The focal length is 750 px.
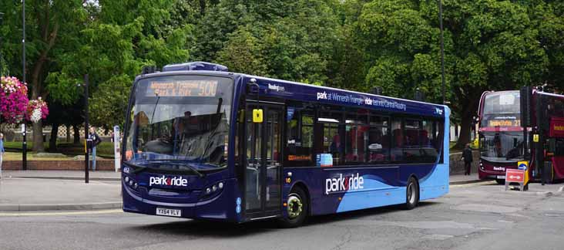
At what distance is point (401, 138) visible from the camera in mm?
18906

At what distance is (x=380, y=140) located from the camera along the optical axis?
17844 millimetres

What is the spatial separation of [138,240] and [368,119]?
711 centimetres

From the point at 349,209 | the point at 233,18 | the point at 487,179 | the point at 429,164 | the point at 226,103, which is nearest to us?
the point at 226,103

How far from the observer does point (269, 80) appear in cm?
1380

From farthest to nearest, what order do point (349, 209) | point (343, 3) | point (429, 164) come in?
point (343, 3), point (429, 164), point (349, 209)

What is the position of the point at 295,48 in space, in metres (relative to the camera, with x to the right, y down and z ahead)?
(0.91, -5.09, 50.62)

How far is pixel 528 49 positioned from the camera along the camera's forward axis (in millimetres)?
43219

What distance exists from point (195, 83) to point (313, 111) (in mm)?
3045

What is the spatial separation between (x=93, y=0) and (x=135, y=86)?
32963 millimetres

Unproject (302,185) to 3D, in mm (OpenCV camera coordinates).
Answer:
(401, 1189, 14828)

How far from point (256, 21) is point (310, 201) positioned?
39.3 metres

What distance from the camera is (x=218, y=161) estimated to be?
1268 centimetres

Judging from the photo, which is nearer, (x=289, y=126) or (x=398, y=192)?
(x=289, y=126)

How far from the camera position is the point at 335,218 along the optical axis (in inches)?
671

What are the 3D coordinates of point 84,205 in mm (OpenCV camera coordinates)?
(-4586, 1868, 17500)

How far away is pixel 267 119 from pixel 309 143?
161cm

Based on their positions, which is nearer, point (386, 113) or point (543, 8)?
point (386, 113)

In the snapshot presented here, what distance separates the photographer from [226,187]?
12617mm

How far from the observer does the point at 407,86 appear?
46.7 m

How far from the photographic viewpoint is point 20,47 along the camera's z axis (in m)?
41.9

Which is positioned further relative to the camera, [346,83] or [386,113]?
[346,83]

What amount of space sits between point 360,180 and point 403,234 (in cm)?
304
